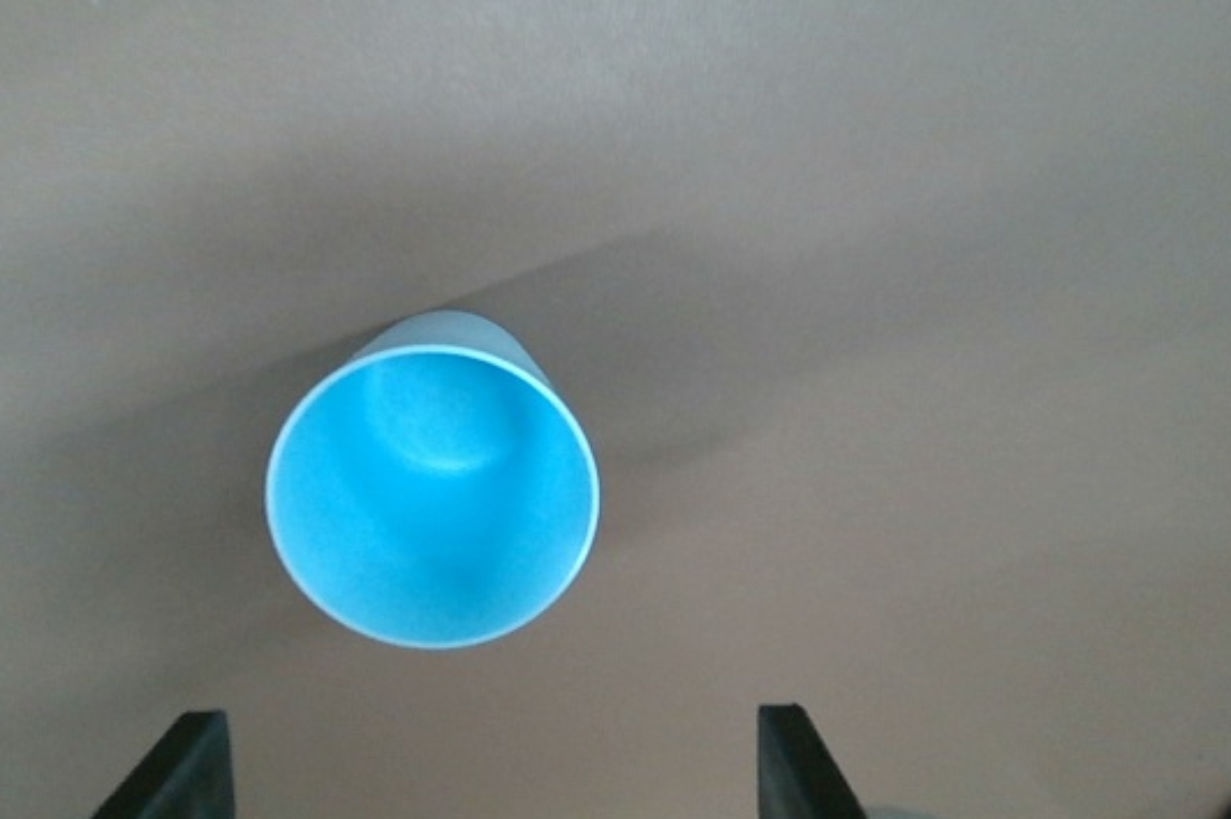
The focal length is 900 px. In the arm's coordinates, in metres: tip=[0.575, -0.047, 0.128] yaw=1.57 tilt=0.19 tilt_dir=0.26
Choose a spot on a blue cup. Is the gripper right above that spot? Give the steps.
Blue cup: pixel (436, 491)
Spot straight below the gripper: (497, 487)
Gap right in the picture ≈ -0.019 m
Gap up in the picture ≈ -0.006 m
Picture right, in the arm's axes = (cos(yaw), sin(yaw)) = (cos(1.57), sin(1.57)) = (0.001, 1.000)
Picture up, in the arm's axes = (-sin(yaw), cos(yaw)) = (-1.000, 0.001)
Move = gap right · picture right + gap up · picture up = -0.019 · (0.001, 1.000) + (-0.006) · (-1.000, 0.001) = (0.006, -0.019) m
Goal = tip + move = (0.575, -0.047) + (0.006, -0.019) = (0.581, -0.066) m
Distance to move = √(0.006² + (-0.019)²) = 0.01992 m
Lined up (within 0.02 m)? 0.01992 < 0.02, so yes
